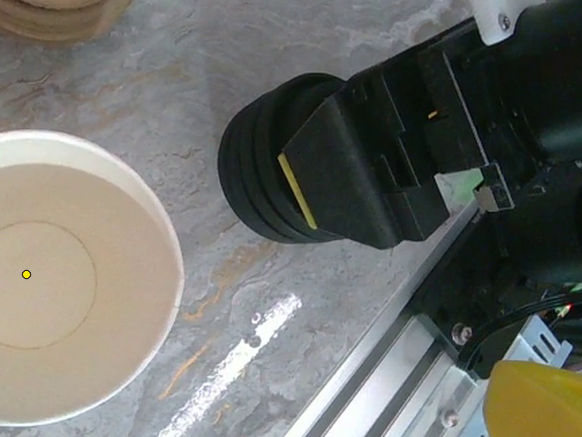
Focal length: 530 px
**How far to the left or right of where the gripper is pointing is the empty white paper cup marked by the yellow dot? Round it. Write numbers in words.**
left: nine centimetres

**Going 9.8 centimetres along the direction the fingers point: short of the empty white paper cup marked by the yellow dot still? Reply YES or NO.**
YES

